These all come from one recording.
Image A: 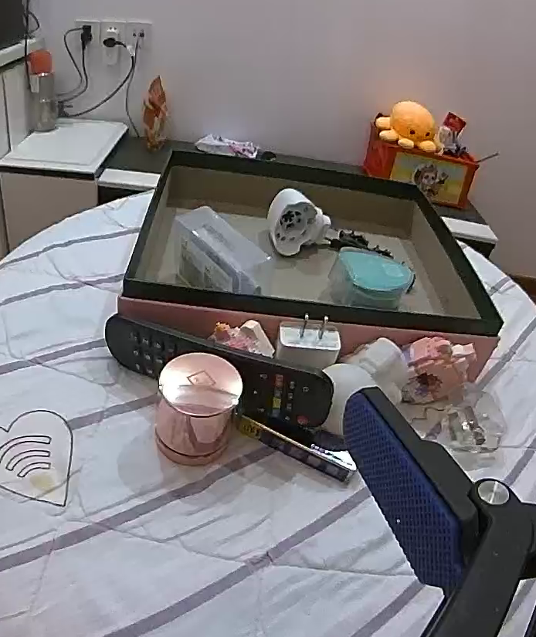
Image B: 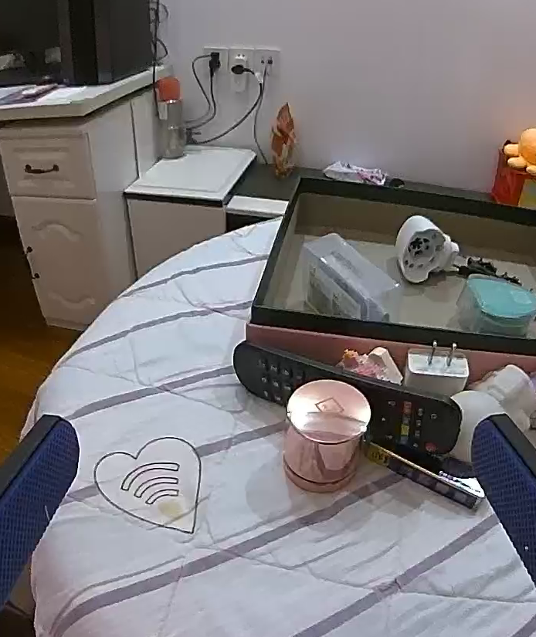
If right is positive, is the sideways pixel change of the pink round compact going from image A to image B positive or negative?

positive

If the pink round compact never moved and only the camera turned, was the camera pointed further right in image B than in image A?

no

